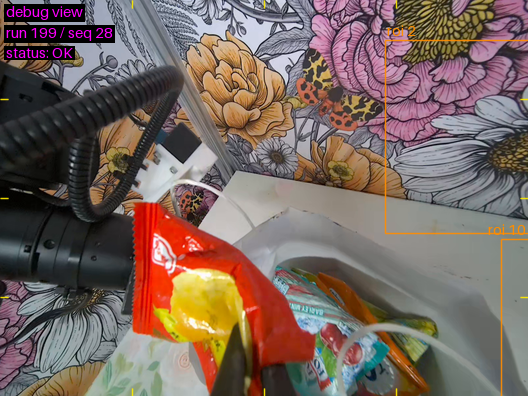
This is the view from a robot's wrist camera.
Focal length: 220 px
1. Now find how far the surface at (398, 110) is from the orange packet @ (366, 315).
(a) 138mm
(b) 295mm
(b) 295mm
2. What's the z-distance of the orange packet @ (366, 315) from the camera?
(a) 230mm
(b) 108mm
(a) 230mm
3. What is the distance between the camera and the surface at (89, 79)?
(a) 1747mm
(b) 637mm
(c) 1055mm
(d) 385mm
(d) 385mm
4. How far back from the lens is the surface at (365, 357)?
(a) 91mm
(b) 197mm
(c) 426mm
(b) 197mm
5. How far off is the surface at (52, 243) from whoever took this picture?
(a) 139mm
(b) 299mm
(a) 139mm
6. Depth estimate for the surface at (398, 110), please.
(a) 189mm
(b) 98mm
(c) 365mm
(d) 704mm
(c) 365mm
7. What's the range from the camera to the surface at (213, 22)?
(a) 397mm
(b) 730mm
(a) 397mm
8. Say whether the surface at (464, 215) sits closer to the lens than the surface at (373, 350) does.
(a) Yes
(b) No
(b) No
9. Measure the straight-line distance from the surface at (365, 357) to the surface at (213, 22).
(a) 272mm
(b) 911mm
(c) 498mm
(c) 498mm
